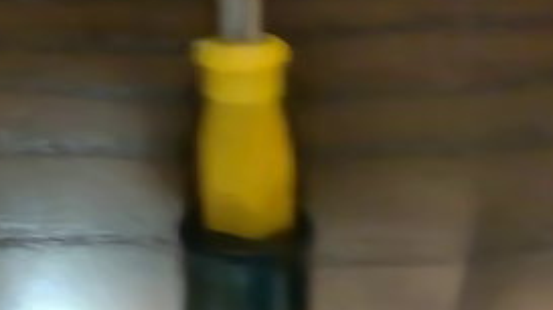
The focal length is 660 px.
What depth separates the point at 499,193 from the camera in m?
0.104

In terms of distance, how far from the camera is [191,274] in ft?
0.282

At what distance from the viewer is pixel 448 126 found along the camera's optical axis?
0.323ft

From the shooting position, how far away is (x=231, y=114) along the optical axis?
3.22 inches

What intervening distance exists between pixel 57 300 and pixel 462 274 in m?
0.062

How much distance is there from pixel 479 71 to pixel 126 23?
0.156 ft

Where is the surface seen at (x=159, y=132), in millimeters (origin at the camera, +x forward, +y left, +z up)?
(89, 16, 3)

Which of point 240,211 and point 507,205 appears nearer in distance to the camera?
point 240,211

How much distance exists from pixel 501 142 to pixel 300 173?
0.093 feet

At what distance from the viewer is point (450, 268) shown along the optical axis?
0.354 feet

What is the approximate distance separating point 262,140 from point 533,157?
0.140 feet

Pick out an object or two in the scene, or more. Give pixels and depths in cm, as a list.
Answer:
- screwdriver (246, 193): 8.3 cm

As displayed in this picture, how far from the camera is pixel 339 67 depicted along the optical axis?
0.300 feet

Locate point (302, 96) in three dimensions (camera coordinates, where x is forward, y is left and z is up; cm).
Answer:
(9.2, -0.3, 0.8)

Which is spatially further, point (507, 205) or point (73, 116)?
point (507, 205)

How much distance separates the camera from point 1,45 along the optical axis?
0.080 meters

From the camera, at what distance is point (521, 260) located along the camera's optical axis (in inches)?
4.33
